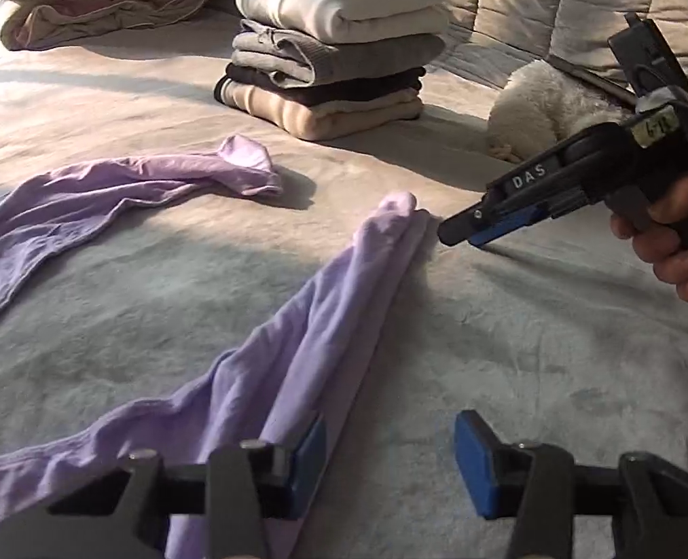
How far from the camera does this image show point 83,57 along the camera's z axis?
0.714 m

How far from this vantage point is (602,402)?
25.2 cm

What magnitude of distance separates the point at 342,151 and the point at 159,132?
0.608ft

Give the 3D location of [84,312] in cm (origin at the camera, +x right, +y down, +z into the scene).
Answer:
(-14.6, 1.7, 25.8)

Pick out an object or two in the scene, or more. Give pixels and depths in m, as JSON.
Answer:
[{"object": "grey bed", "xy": [530, 339], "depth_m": 0.289}]

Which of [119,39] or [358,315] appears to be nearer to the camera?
[358,315]

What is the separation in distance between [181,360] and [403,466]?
119 mm

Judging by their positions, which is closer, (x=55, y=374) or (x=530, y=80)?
(x=55, y=374)

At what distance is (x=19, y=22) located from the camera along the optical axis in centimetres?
76.4

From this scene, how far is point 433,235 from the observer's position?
375mm

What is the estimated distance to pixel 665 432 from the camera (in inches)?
9.32

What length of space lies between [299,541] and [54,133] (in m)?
0.473

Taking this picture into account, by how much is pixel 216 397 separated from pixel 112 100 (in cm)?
47.8

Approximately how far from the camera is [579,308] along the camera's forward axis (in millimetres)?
323

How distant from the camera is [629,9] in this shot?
1.948 ft

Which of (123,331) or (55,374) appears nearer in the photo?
(55,374)

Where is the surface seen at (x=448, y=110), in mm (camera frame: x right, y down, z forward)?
(136, -227, 643)

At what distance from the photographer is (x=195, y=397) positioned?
220 mm
